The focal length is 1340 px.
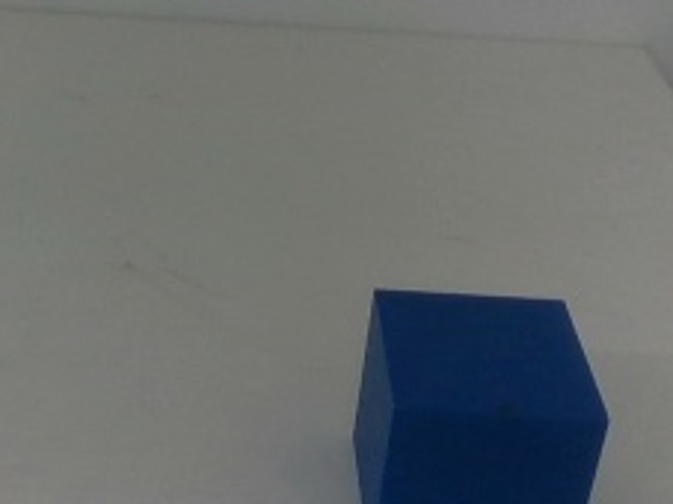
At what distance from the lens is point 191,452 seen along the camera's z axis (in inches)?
14.86

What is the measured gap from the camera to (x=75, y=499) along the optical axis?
35.5 centimetres

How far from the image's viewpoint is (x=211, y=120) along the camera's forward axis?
557mm

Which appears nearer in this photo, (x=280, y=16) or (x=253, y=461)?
(x=253, y=461)

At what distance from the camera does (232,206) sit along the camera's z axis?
0.496 meters

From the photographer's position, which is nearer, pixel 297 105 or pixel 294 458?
pixel 294 458

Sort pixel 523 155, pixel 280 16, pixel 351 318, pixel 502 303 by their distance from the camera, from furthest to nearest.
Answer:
pixel 280 16, pixel 523 155, pixel 351 318, pixel 502 303

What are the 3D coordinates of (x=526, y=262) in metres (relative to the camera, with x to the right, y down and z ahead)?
(0.067, 0.004, 0.489)

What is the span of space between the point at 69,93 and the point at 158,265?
0.454 ft

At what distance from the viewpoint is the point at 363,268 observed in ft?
1.546

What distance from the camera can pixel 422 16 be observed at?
0.658m

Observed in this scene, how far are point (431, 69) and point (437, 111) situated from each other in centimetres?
4.4

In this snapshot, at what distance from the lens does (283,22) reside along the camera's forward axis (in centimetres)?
65.3

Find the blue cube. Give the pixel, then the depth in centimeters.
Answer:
(475, 425), 32.1 centimeters

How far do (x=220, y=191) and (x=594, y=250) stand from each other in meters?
0.139

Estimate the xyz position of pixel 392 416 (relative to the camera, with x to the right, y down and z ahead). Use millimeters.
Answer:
(13, 39, 320)

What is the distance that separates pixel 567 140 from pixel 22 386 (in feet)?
0.930

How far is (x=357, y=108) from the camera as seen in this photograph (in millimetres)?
582
